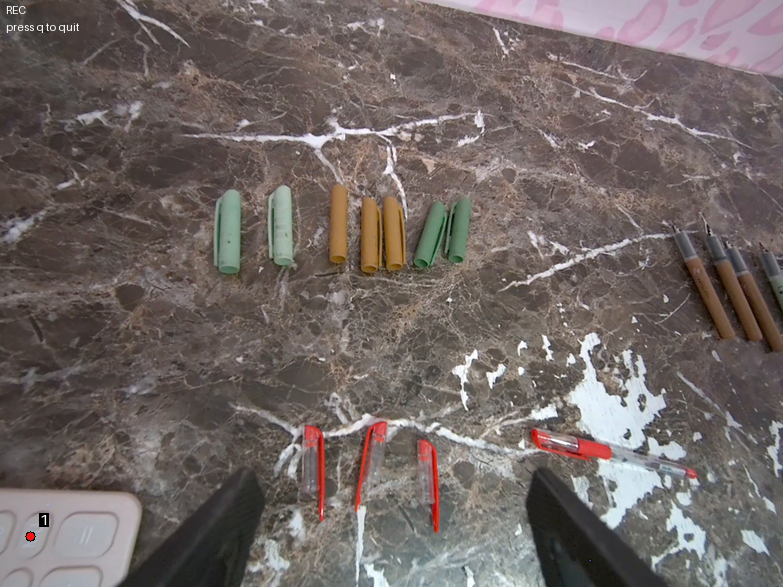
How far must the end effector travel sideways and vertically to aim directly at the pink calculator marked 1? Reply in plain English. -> Jog 17.1 centimetres left and 7.8 centimetres down.
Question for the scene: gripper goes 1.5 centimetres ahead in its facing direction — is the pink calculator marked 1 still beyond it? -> yes
